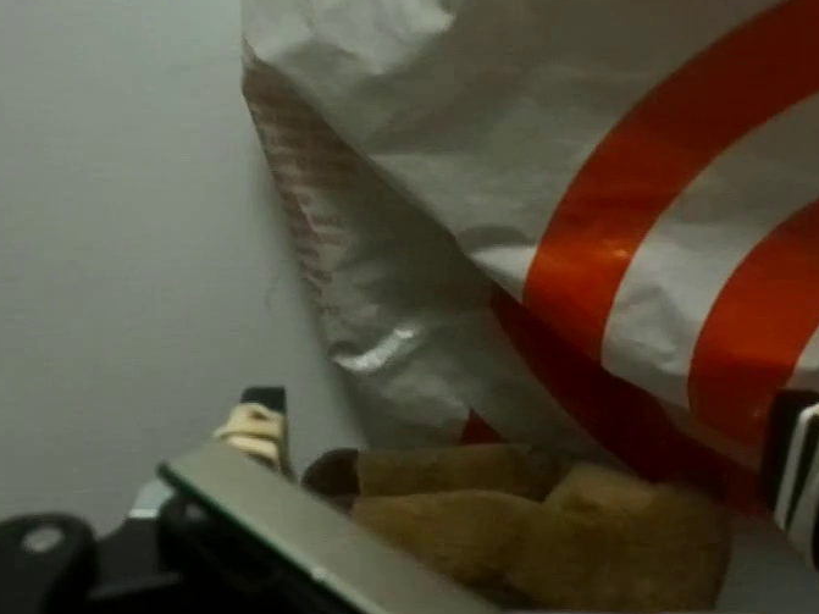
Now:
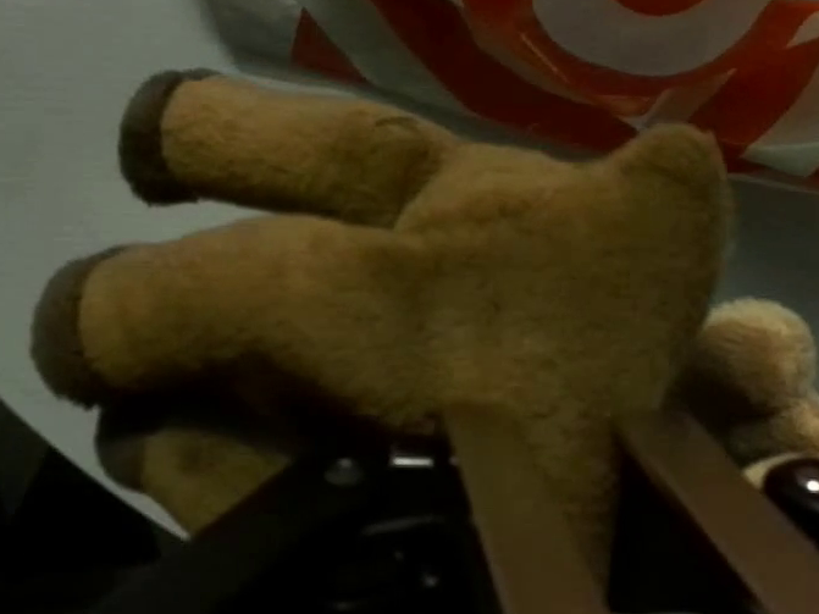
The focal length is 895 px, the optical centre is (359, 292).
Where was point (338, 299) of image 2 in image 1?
moved
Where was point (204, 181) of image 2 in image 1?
moved
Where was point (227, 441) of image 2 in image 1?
moved
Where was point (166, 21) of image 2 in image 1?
[305, 438]
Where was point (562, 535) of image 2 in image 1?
on the gripper
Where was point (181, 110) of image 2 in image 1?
moved
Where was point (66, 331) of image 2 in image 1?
moved
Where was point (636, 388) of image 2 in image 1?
moved
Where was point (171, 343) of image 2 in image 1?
out of view
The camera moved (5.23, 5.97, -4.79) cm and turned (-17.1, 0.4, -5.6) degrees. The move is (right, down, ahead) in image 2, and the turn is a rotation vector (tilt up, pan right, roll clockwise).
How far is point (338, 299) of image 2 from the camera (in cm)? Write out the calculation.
Match in image 1: it moved, so can't triangulate
Depth ≈ 12.0 cm
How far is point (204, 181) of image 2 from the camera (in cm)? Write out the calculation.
Match in image 1: it moved, so can't triangulate
Depth ≈ 14.6 cm
